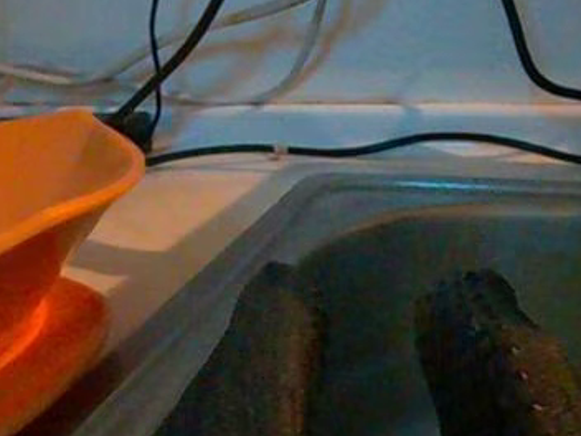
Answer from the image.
What's the camera depth reading for the point at (x=337, y=251), in centimeters? No need to be exact. Answer in JSON. Answer: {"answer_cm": 36}
Which is closest to the camera between the point at (x=497, y=187) and the point at (x=195, y=154)? Answer in JSON. Answer: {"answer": "point at (x=497, y=187)"}
How far is the point at (x=392, y=200) to the point at (x=195, y=154), in centimeters? No need to be exact. Answer in JSON. Answer: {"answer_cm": 17}
How far away from the viewer does the point at (x=481, y=111) sit, in centimeters? No need to be exact. Answer in JSON. Answer: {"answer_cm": 46}
Need the farther of the point at (x=256, y=90) and the point at (x=392, y=200) from the camera. Answer in JSON. Answer: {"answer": "point at (x=256, y=90)"}
Estimate, in the real 3D scene, the distance from the point at (x=497, y=187) to the point at (x=321, y=215). Measure in centimeters. No need to be exact. Answer in JSON. Answer: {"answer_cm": 11}
How far from the point at (x=337, y=251) is the point at (x=481, y=111), in centimeters? No need to be exact. Answer in JSON. Answer: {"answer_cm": 18}
Estimate the camera's range to the point at (x=321, y=215). Measure in centimeters. No need to be exact. Answer in JSON. Answer: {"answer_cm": 38}
